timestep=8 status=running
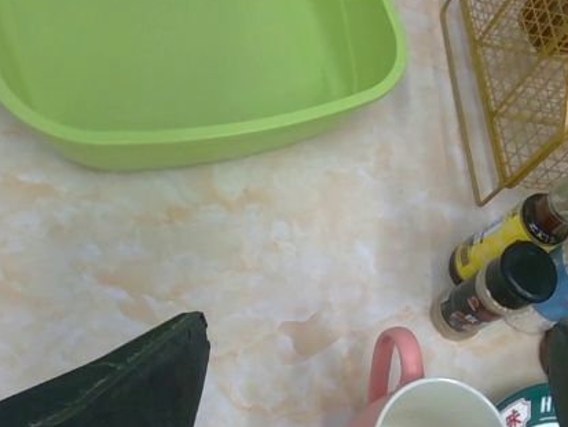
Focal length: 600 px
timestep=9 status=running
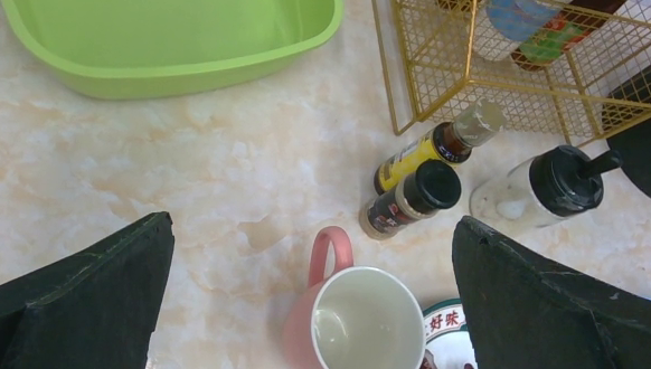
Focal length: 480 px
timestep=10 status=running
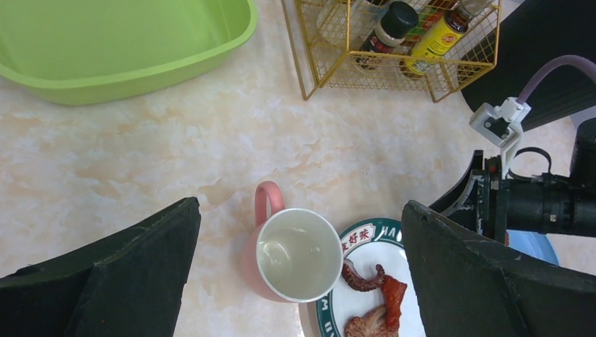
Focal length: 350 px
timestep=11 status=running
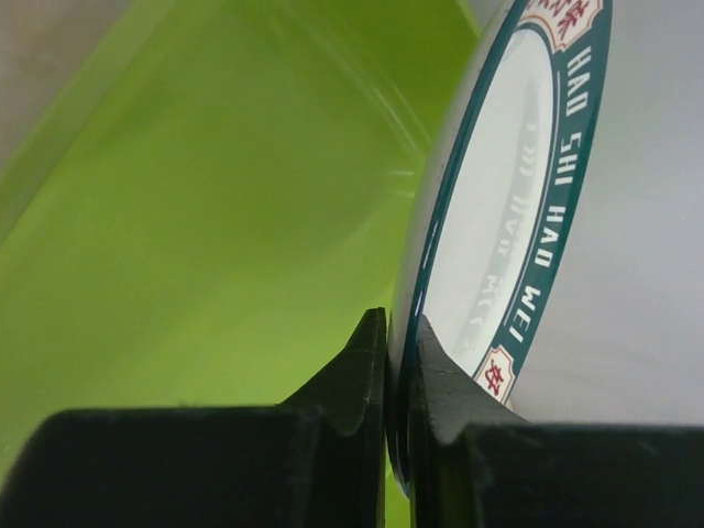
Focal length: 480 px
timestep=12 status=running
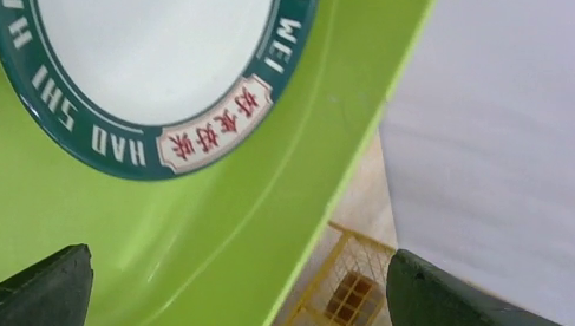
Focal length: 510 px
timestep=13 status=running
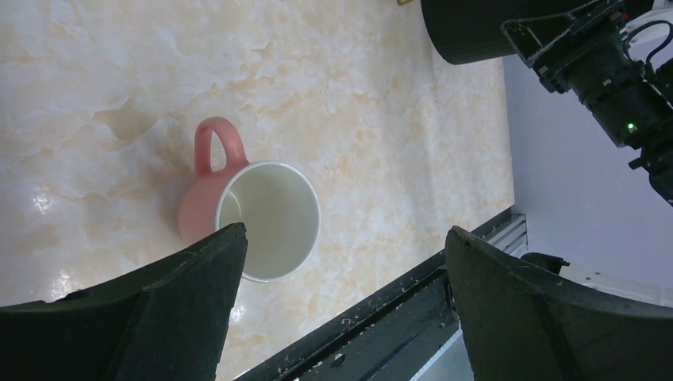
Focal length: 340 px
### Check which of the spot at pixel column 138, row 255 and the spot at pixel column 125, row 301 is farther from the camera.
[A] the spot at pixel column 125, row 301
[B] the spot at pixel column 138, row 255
[B] the spot at pixel column 138, row 255

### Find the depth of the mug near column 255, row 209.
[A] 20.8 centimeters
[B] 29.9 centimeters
[B] 29.9 centimeters

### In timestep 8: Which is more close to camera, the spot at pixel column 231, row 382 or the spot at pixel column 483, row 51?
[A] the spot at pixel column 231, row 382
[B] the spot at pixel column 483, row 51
[A] the spot at pixel column 231, row 382

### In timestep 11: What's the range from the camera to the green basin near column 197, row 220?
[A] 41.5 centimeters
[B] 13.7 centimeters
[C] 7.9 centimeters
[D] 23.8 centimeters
[D] 23.8 centimeters

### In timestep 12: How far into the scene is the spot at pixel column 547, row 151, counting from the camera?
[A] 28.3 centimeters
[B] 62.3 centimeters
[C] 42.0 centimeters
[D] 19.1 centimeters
[C] 42.0 centimeters

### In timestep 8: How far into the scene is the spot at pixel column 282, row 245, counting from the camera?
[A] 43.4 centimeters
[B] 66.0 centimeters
[A] 43.4 centimeters

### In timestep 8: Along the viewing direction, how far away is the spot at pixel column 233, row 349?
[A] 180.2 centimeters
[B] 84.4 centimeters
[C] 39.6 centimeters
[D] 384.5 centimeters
[C] 39.6 centimeters

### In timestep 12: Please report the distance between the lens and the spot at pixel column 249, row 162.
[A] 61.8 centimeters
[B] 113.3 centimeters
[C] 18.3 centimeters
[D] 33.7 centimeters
[D] 33.7 centimeters

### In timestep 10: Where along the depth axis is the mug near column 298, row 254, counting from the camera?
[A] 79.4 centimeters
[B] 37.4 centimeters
[B] 37.4 centimeters

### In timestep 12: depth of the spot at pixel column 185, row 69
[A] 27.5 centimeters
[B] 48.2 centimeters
[A] 27.5 centimeters

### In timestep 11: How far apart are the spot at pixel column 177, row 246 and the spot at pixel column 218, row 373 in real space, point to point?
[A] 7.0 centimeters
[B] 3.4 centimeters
[A] 7.0 centimeters

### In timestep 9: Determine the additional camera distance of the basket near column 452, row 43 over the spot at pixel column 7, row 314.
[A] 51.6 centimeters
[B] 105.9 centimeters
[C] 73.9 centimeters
[A] 51.6 centimeters

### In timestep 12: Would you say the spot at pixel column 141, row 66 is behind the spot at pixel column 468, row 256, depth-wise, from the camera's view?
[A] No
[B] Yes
[A] No

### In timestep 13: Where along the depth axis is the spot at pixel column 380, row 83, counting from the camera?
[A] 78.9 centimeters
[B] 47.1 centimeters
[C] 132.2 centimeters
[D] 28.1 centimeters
[B] 47.1 centimeters

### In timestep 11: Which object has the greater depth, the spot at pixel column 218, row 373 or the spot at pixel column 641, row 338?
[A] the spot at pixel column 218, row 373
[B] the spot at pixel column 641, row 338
[B] the spot at pixel column 641, row 338

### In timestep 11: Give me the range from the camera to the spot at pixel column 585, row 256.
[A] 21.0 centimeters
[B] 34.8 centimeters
[B] 34.8 centimeters

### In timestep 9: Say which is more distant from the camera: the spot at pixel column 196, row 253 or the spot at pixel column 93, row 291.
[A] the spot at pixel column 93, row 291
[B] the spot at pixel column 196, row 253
[B] the spot at pixel column 196, row 253

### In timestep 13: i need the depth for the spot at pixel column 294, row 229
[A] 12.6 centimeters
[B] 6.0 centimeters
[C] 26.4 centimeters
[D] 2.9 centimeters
[C] 26.4 centimeters

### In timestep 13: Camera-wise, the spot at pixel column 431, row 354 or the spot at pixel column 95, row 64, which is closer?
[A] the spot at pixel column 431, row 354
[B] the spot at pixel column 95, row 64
[B] the spot at pixel column 95, row 64

